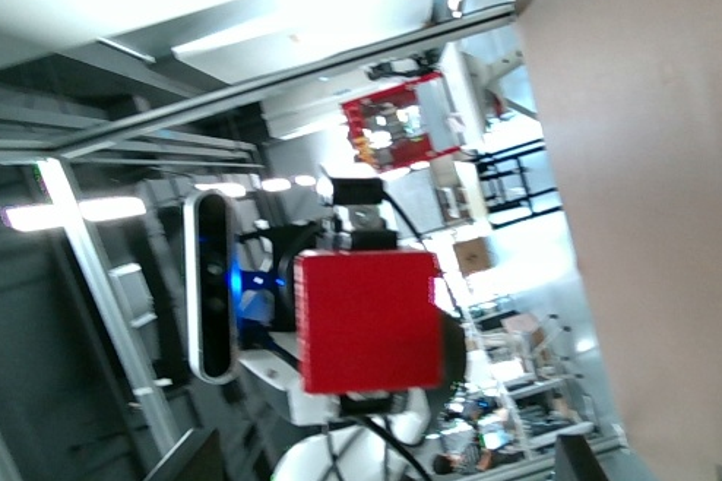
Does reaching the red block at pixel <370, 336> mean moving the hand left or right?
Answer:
left
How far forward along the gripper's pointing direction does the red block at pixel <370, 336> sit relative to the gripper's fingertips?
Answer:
54mm
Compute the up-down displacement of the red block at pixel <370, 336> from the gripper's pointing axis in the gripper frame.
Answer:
17mm up
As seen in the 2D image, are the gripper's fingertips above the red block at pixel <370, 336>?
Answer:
no
